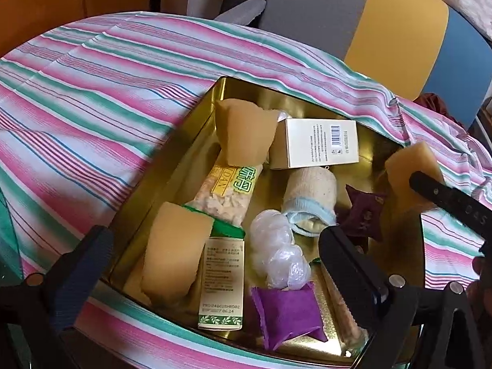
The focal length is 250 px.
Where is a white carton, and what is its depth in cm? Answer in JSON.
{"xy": [317, 143], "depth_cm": 24.1}
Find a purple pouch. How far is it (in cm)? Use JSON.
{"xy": [287, 313], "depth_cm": 13.8}
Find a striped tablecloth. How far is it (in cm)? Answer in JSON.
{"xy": [75, 97], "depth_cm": 31.5}
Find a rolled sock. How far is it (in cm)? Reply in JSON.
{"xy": [309, 199], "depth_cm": 20.5}
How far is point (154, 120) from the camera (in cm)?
30.8
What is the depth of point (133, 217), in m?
0.195
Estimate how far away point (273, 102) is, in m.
0.313
